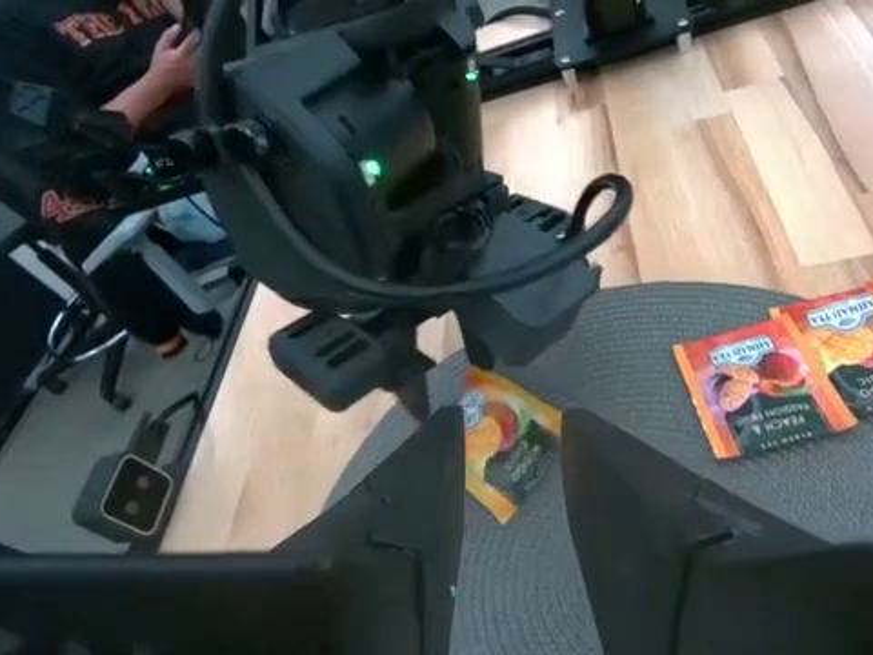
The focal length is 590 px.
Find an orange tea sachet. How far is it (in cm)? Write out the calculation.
Pixel: (766, 399)
Opposite edges: (695, 405), (822, 371)
Size in pixels = sqrt((822 - 695)**2 + (405 - 371)**2) = 131 px
Actual size ~ 6.4 cm
Distance from the camera = focal length * actual size / size in pixels = 590 * 6.4 / 131 = 28.8 cm
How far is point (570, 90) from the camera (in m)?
0.565
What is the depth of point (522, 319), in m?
0.244
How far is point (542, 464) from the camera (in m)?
0.326
